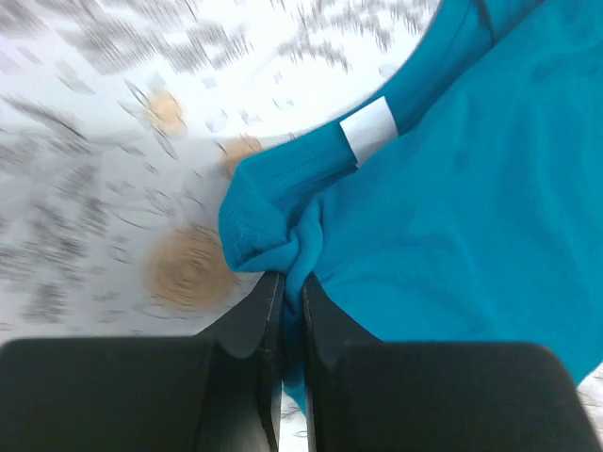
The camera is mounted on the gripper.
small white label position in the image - (369, 130)
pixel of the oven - no oven in this image
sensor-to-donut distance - not in view
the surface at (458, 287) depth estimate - 0.188 metres
